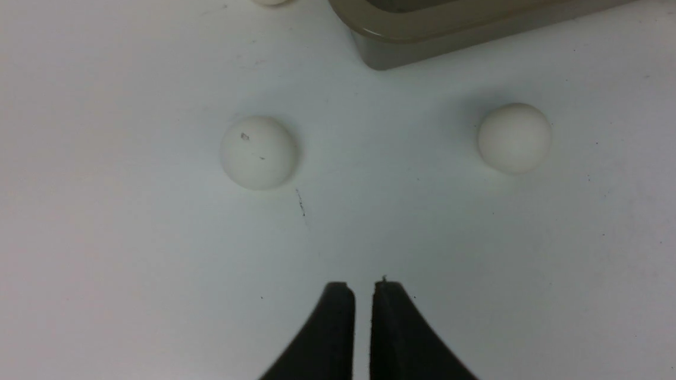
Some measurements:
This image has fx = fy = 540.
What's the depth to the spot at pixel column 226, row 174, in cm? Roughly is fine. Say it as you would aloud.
thirty-one centimetres

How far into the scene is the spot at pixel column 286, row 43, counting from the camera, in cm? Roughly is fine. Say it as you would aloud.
thirty-four centimetres

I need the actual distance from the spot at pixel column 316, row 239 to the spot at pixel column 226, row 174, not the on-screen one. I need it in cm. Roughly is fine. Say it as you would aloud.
six centimetres

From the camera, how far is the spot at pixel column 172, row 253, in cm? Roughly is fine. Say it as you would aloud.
twenty-nine centimetres

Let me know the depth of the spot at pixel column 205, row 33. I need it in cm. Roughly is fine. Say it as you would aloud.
thirty-four centimetres

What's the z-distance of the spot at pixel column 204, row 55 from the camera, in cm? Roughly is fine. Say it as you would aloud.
thirty-three centimetres

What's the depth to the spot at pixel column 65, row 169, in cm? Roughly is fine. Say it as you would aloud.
thirty centimetres

